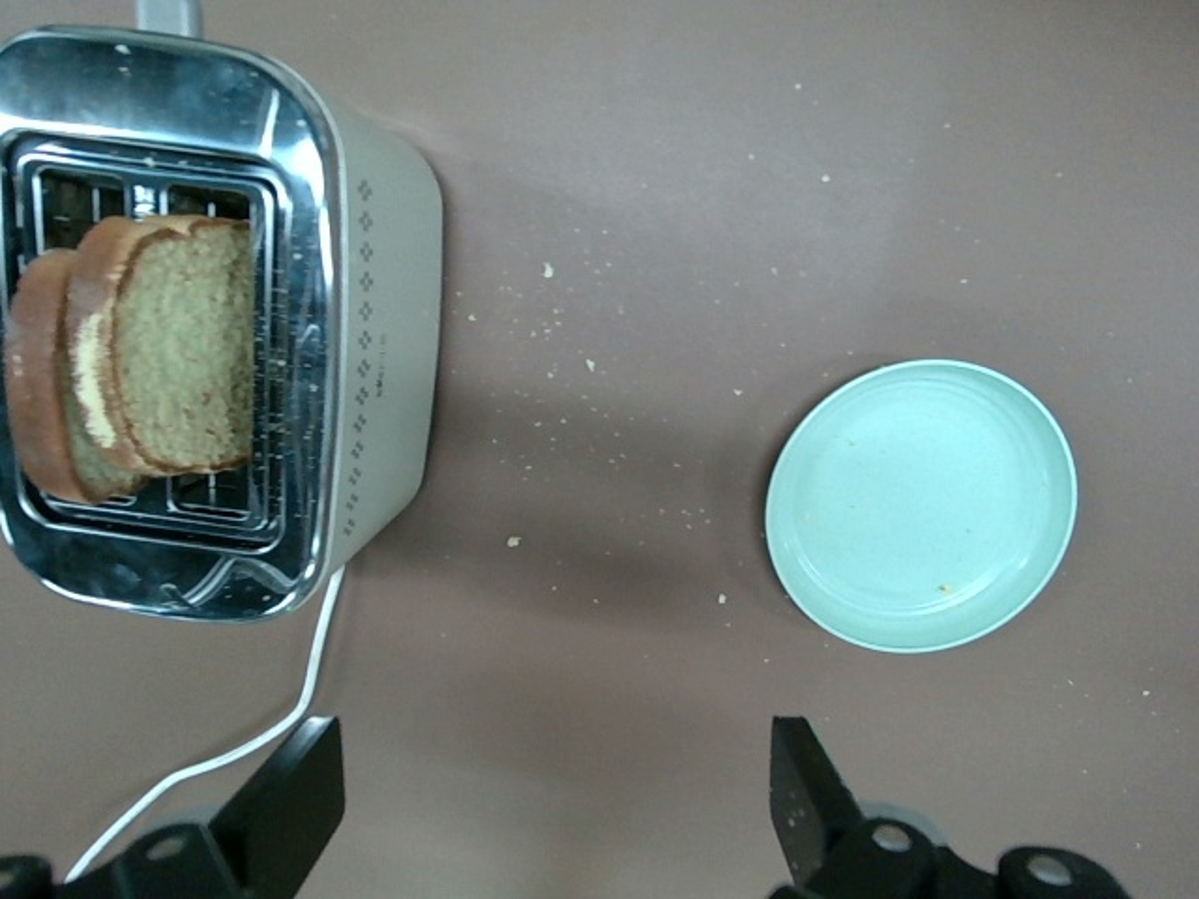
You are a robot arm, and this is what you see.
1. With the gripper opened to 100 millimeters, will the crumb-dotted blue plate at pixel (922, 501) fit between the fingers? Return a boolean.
False
